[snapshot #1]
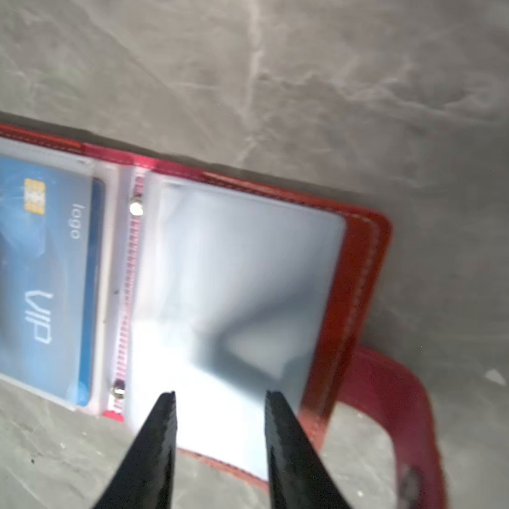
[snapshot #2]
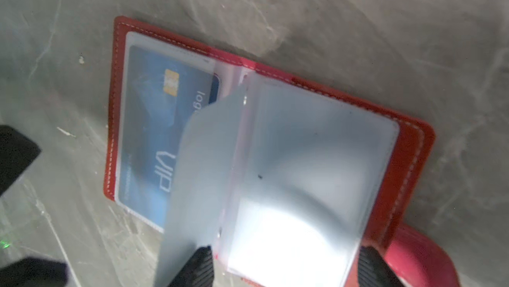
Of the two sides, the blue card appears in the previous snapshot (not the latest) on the left.
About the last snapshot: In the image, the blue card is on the left.
